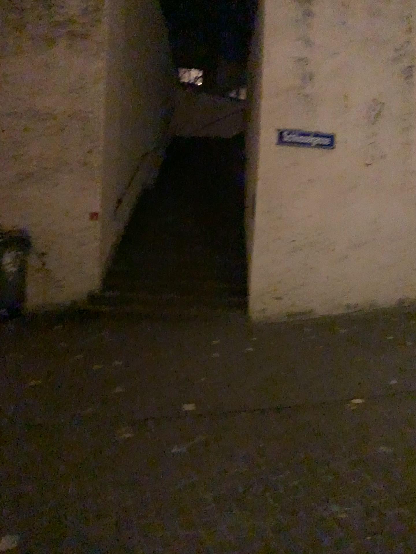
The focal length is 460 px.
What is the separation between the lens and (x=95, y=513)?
7.70 feet

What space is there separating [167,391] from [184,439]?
3.12ft

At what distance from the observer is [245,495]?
2.51 metres

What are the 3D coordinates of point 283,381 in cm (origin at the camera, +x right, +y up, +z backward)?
(74, -106, -442)

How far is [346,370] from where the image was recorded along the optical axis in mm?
4680

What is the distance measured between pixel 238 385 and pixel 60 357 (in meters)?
2.00

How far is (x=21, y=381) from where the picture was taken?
14.2ft

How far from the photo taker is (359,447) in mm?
3076

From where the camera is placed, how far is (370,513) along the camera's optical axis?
2.38m

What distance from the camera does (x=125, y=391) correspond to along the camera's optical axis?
4.10 metres

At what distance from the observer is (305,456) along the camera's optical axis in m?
2.95

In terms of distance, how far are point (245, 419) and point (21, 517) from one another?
5.72 feet

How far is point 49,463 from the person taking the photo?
9.32 ft

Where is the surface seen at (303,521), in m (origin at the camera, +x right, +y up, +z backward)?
(0.48, -1.25, -2.29)

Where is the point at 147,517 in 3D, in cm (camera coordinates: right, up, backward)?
(-30, -124, -232)
